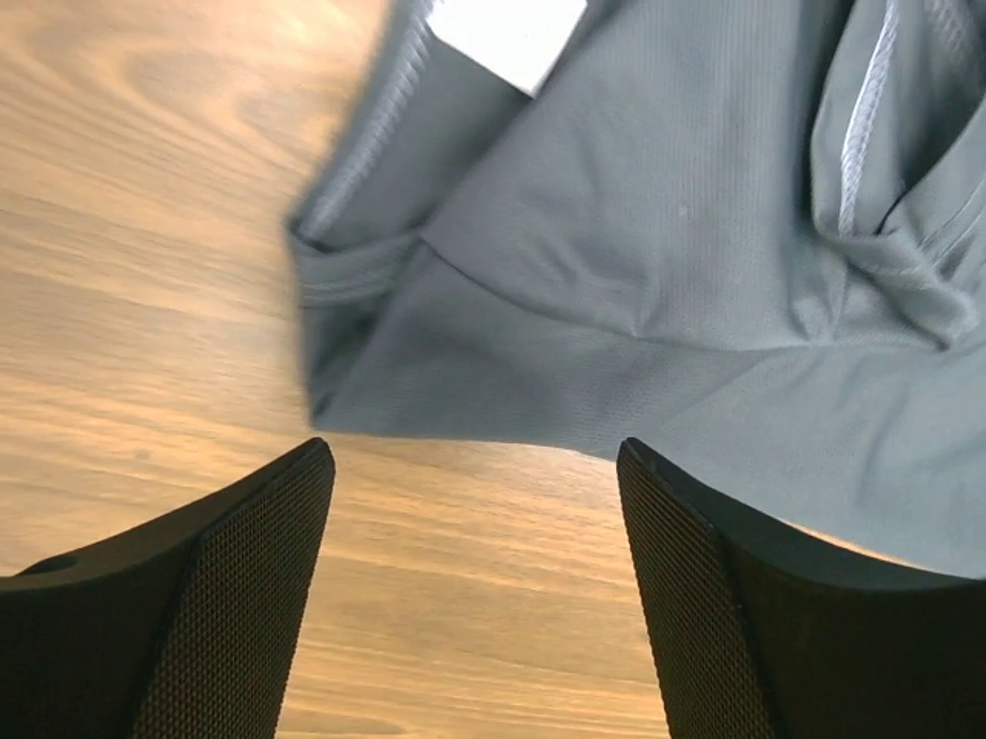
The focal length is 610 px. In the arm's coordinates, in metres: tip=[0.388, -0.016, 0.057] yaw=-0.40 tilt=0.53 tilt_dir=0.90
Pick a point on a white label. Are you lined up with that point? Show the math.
White label: at (515, 37)
Where the gripper would land: (454, 388)
Offset right in the picture ≈ 0.018 m
Offset up in the picture ≈ 0.097 m
Picture right, in the arm's axes = (cos(yaw), sin(yaw)) = (cos(-0.40), sin(-0.40)) = (0.921, -0.389)
Picture up, in the arm's axes = (-sin(yaw), cos(yaw)) = (0.389, 0.921)
Move = offset right × picture right + offset up × picture up = 0.018 × (0.921, -0.389) + 0.097 × (0.389, 0.921) = (0.054, 0.082) m
Target = tip + move = (0.388, -0.016) + (0.054, 0.082) = (0.442, 0.066) m
Distance to move = √(0.054² + 0.082²) = 0.098 m
Lined up (within 0.02 m)? 0.098 ≥ 0.02, so no
